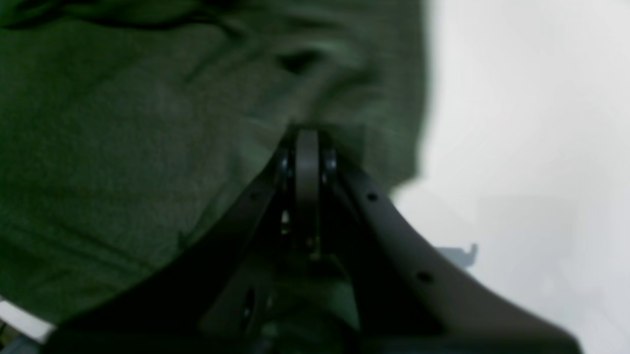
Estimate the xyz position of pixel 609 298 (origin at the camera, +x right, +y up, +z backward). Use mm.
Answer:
(181, -75, -170)

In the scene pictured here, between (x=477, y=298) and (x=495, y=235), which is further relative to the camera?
(x=495, y=235)

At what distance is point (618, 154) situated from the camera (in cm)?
14.7

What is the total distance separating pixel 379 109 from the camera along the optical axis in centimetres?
14.1

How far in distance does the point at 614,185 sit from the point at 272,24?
0.200 metres

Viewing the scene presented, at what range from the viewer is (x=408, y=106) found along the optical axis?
14.0 cm

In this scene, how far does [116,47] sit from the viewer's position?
14.1 cm

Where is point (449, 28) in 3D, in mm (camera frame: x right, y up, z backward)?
(66, 73, -137)

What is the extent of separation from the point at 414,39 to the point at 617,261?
177 mm

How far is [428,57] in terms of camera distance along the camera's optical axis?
0.137 metres

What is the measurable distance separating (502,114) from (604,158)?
0.202ft

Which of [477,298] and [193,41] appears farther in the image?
[193,41]

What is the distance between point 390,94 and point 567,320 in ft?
0.601

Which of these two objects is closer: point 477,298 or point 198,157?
point 477,298

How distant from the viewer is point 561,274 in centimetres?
16.8

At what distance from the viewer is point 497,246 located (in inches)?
6.55

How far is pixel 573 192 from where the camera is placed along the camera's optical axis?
154mm

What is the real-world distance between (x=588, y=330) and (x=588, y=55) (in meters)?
0.168

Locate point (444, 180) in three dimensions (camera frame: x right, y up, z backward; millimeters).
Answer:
(72, -2, -158)

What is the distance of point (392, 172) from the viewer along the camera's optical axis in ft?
0.491

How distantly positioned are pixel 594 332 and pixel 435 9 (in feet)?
0.724
